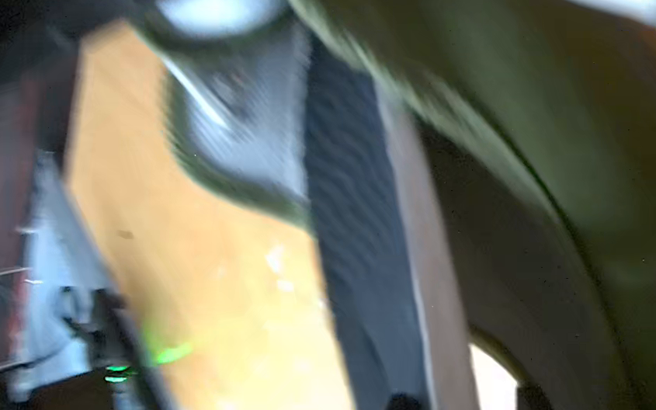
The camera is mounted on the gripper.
1. Give an estimate of the distance between pixel (244, 181) and pixel (219, 351). Measure in metres. Just the number.
0.257
2. Next: depth of pixel (73, 271) minus depth of pixel (208, 299). Measure in metres. Just the number.
0.235
3. What distance is pixel (219, 351) from the camera at (metres)? Just the number.
0.380
4. Depth of pixel (231, 269) minus depth of pixel (171, 46) (metres)? Just the number.
0.226
5. what is distance of pixel (244, 181) to the camera
Measure in metres. Just the number.
0.144
